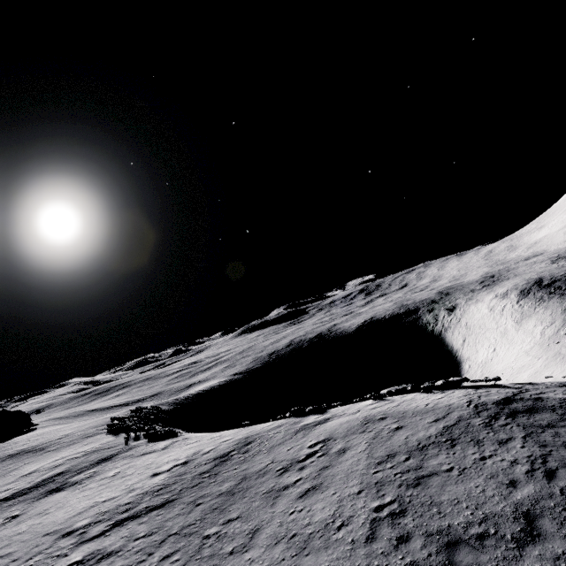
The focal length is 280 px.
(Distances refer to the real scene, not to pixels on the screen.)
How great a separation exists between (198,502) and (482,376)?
209 feet

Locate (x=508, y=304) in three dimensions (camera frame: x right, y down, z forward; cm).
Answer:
(5255, 504, 6581)

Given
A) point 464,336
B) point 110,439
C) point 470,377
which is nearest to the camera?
point 110,439

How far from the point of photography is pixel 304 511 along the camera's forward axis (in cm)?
1015

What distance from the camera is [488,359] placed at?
60.2 m

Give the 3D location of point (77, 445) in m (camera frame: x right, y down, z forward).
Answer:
(-24.64, 19.44, 33.91)

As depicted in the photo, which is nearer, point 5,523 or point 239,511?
point 239,511

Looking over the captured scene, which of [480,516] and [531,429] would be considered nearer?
[480,516]

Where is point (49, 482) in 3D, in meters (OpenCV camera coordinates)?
(-18.95, 16.22, 23.02)

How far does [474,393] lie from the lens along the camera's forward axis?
16047 mm

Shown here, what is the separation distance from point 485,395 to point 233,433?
16837mm

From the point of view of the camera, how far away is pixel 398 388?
20.4 m

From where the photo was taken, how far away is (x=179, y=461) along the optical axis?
18.6 m

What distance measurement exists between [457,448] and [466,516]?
350 cm

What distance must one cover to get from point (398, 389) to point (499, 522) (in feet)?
42.3

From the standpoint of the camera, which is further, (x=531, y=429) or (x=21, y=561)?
(x=21, y=561)

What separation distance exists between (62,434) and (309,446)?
159ft

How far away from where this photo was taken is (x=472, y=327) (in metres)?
70.9

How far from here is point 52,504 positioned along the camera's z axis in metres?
18.3

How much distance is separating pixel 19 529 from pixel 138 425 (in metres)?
23.4

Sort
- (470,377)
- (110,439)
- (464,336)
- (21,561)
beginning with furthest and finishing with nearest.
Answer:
(464,336)
(470,377)
(110,439)
(21,561)

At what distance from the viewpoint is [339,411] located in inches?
754

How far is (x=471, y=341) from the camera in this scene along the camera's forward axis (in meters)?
68.4
